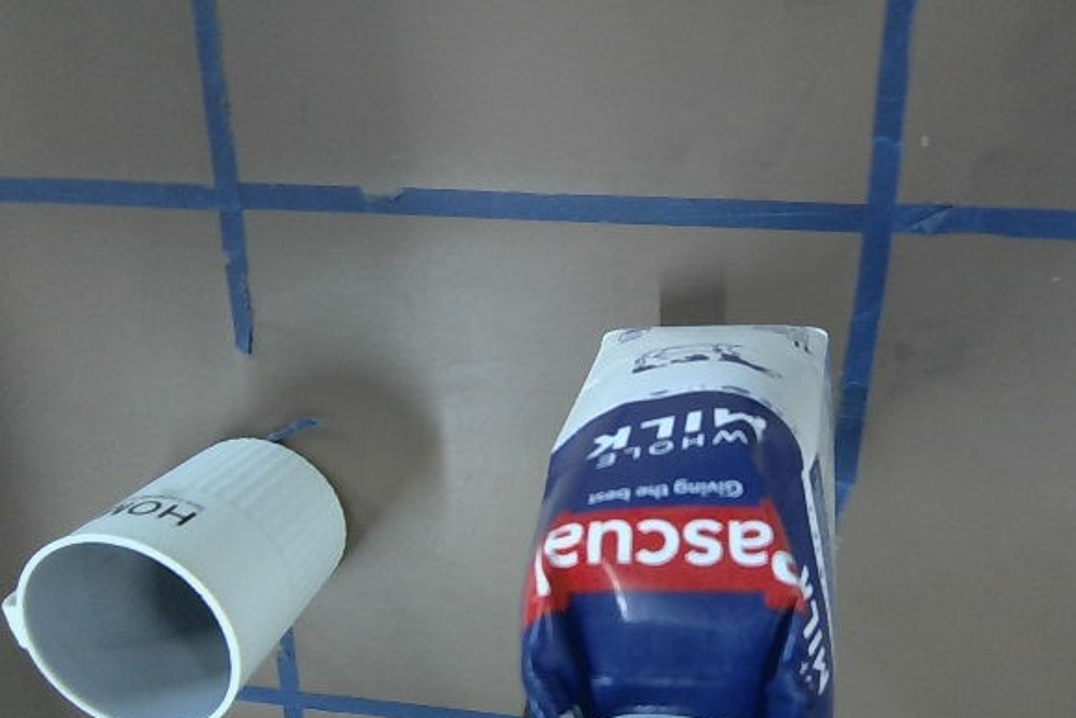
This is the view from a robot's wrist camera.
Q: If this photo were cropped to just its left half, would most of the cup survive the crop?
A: yes
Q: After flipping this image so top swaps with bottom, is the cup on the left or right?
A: left
